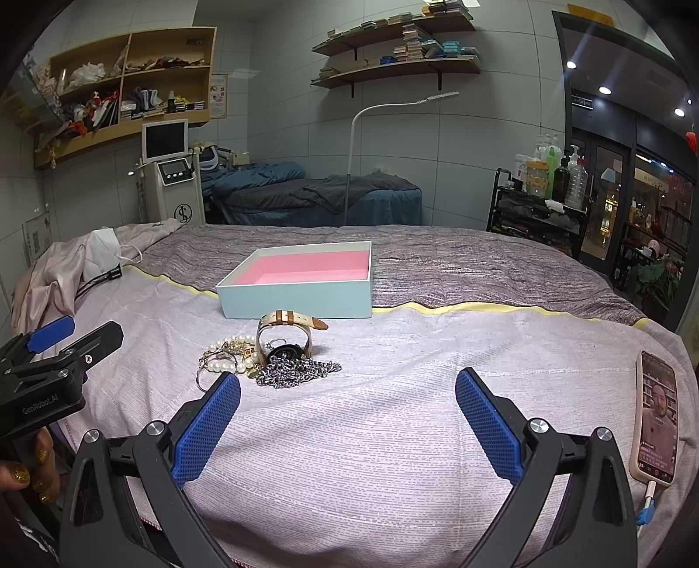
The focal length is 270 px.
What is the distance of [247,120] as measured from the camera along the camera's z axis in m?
2.50

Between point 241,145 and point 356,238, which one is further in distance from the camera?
point 241,145

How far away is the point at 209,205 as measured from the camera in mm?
1741

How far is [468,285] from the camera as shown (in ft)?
1.18

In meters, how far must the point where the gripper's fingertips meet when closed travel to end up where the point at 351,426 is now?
0.08

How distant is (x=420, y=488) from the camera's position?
13.3 centimetres

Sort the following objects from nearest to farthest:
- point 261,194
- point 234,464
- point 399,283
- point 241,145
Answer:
point 234,464, point 399,283, point 261,194, point 241,145

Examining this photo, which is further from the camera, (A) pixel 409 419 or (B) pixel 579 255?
(B) pixel 579 255

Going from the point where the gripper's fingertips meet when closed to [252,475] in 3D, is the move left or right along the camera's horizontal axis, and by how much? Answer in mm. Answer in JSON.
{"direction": "left", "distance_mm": 69}

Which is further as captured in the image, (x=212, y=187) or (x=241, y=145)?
(x=241, y=145)

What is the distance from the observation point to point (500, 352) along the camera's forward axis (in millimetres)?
229

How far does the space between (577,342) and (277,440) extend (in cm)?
31.9

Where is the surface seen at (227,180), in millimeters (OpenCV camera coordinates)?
(-878, -821, 1660)

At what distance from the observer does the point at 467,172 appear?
1286 millimetres

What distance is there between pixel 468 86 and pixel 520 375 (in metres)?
1.56

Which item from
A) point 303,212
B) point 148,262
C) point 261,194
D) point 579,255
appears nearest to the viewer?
point 148,262

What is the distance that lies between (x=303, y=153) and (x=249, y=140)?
1.08 meters

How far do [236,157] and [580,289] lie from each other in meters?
3.07

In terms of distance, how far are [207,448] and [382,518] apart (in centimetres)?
11.6

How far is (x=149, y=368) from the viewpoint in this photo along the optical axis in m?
0.23

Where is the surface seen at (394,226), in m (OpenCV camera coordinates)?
(0.115, -0.175, 0.664)

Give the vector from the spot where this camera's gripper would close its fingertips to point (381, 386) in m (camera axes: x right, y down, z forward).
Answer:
(0.024, 0.036, 0.071)

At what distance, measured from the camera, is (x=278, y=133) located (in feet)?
7.28

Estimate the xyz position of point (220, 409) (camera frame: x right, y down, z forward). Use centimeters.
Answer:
(-4.9, 4.4, 8.7)

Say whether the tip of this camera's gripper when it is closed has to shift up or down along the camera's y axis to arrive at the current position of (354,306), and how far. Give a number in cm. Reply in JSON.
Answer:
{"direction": "up", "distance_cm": 2.3}

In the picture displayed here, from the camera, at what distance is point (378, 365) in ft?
0.79

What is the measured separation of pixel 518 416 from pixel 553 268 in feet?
1.70
